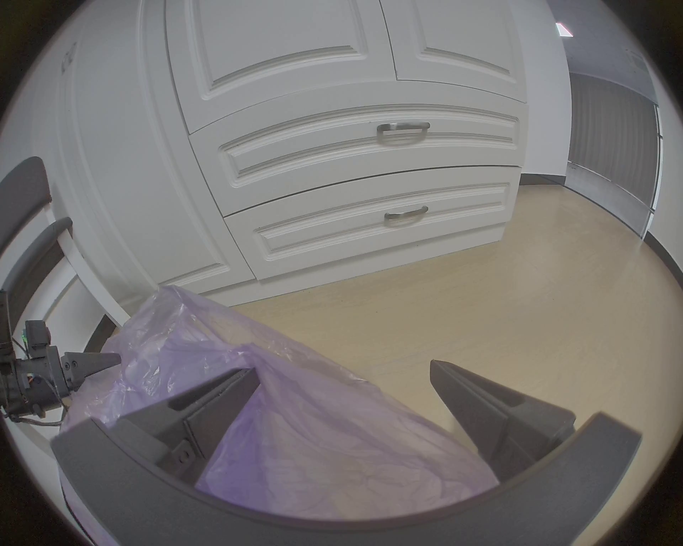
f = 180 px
Q1. Report the point-to-point distance between the spot at (313,119) and the spot at (255,278). Measure in centimeters.
A1. 39.2 cm

Q2. From where the camera sits, does the spot at (482,190) lie nearer than the spot at (313,119)?
A2. no

Q3. I want to know how far the spot at (255,278) is from the camera. Measure in centimeters.
A3. 46.7 cm

Q4. Find the real distance, not the image one, between the spot at (482,190) and the spot at (349,213). Measure in centimeters.
A4. 36.0 cm

Q5. In this photo, does the spot at (449,263) lie less than 60 cm from the point the shot was taken from?
A5. yes

